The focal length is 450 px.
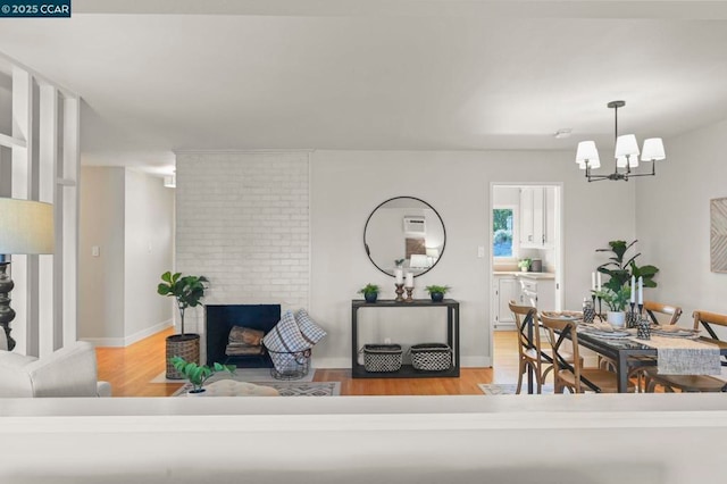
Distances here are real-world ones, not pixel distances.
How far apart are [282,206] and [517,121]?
105 inches

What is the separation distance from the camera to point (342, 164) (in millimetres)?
5191

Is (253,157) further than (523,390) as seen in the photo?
Yes

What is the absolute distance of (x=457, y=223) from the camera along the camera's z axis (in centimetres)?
523

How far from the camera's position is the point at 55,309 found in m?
3.04

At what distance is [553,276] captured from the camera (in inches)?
254

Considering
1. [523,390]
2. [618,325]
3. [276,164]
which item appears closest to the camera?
[618,325]

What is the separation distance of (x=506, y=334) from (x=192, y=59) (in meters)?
5.85

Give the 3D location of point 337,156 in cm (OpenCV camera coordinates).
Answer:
(-29, -99, 519)

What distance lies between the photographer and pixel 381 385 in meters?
4.51

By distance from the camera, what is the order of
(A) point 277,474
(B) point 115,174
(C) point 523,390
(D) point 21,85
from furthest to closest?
(B) point 115,174, (C) point 523,390, (D) point 21,85, (A) point 277,474

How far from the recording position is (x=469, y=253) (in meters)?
5.24

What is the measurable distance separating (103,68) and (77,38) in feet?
1.38

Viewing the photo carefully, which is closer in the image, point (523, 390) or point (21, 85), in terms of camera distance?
point (21, 85)

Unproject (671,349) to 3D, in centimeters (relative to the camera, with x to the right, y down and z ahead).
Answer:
(187, 65, 272)

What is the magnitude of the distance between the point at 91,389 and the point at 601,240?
5.25m

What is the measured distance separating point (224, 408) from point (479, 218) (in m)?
4.32

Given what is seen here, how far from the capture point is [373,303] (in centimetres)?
490

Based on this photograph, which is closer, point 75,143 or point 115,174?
point 75,143

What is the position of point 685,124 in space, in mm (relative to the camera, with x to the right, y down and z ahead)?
(2890, -1055, 4043)

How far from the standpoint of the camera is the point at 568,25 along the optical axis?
221 centimetres

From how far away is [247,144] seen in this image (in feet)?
16.1

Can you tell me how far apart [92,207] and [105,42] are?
4.57m
